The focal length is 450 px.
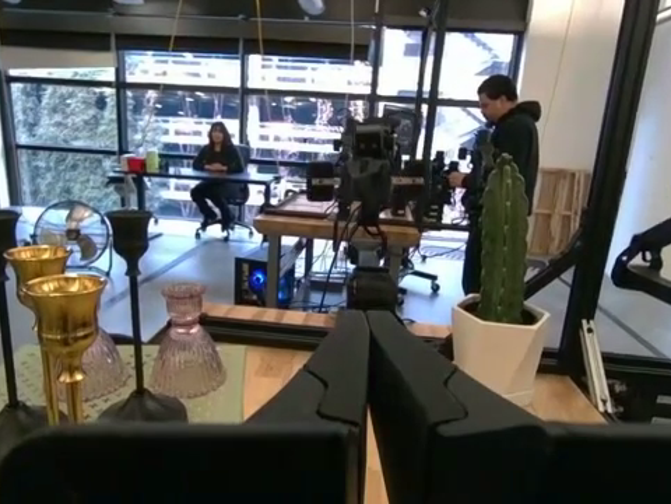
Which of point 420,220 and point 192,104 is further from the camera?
point 192,104

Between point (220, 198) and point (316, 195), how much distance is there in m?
4.137

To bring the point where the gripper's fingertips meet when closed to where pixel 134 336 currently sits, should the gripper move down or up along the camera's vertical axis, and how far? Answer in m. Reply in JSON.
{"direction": "down", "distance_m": 0.045}

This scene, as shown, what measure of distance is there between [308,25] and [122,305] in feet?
10.816

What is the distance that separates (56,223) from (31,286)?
14.466 ft

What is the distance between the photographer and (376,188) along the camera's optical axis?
27.51 inches

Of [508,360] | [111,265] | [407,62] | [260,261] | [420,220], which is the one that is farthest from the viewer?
[407,62]

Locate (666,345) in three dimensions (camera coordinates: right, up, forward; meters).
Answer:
(2.204, -0.620, 3.031)

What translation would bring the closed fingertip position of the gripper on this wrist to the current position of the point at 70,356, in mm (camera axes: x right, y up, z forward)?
(-129, -27, 93)

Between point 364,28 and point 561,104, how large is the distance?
2.111 meters

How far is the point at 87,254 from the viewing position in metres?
3.885

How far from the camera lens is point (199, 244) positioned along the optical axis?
4671 millimetres

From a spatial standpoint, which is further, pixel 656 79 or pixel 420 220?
pixel 656 79

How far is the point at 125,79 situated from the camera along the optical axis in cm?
477.9

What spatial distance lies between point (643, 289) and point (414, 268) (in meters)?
3.167

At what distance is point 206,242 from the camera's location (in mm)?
4747

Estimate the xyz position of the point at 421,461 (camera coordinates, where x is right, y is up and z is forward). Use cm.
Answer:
(1.2, -2.9, 6.3)

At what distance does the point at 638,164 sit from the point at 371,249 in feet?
14.845

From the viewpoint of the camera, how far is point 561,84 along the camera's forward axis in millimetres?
4499

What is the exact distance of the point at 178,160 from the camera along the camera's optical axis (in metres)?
4.816

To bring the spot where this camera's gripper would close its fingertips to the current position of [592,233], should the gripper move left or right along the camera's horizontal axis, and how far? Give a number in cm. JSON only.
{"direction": "right", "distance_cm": 42.5}

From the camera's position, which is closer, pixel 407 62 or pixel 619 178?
pixel 619 178

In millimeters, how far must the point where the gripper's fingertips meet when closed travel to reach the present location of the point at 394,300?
751

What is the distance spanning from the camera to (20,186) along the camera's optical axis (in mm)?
4998

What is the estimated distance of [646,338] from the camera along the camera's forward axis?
311.5 centimetres

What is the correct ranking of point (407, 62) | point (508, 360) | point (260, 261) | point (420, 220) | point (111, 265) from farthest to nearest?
point (407, 62) → point (111, 265) → point (260, 261) → point (420, 220) → point (508, 360)

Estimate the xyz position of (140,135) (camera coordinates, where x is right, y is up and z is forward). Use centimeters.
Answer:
(-212.9, 127.3, 488.4)
